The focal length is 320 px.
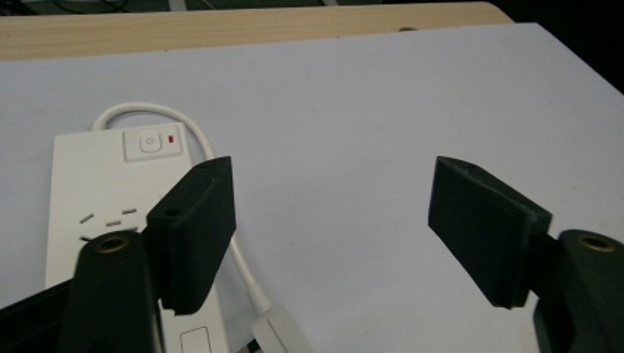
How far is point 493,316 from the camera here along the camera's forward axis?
23.6cm

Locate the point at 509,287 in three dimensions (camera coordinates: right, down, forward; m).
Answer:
(0.047, 0.027, 0.076)

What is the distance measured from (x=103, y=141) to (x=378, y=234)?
214 millimetres

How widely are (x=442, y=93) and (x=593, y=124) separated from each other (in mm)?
218

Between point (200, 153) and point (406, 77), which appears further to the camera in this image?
point (406, 77)

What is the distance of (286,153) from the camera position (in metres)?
0.28

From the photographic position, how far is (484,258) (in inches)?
3.28

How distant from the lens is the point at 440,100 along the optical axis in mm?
366

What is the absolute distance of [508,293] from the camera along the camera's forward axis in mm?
77

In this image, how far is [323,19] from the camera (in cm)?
44.5

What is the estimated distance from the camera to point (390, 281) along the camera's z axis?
0.24 meters

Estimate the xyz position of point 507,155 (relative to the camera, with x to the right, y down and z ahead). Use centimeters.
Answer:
(20.8, -2.3, 33.9)

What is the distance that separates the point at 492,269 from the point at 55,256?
215mm

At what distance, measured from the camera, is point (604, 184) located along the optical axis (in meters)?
0.35

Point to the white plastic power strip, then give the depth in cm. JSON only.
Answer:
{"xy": [111, 199], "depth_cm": 20.1}

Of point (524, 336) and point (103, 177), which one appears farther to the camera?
point (524, 336)

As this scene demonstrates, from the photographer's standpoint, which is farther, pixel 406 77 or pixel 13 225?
pixel 406 77

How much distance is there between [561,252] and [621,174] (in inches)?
16.86
